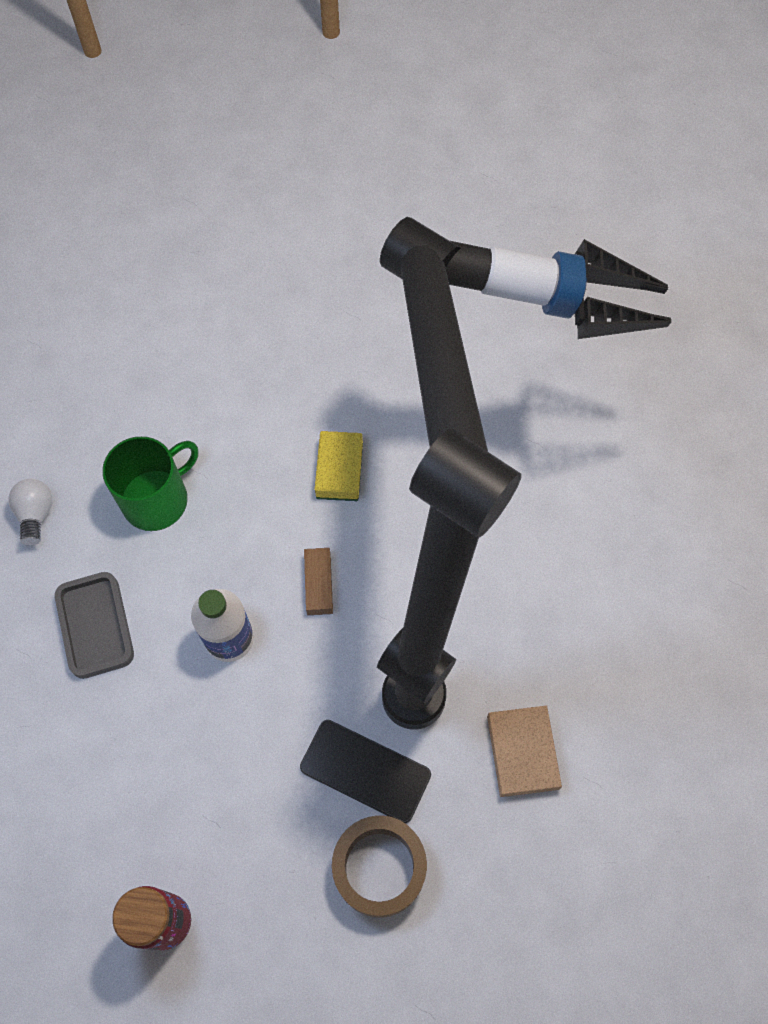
The block at [318, 581] lies at roughly 1.3 m from the camera.
Seen from the camera, the jar at [151, 918] lies at a depth of 1.1 m.
In this image, the depth of pixel [335, 470] is roughly 1.4 m.
distance from the block at [318, 581] to the bulb at [30, 508] is roughly 0.4 m
Of the pair pixel [398, 896] and the bulb at [30, 508], the one farther out is the bulb at [30, 508].
The depth of pixel [120, 927] is 1.1 m.
The bottle at [222, 625] appears at a camera distance of 1.2 m.
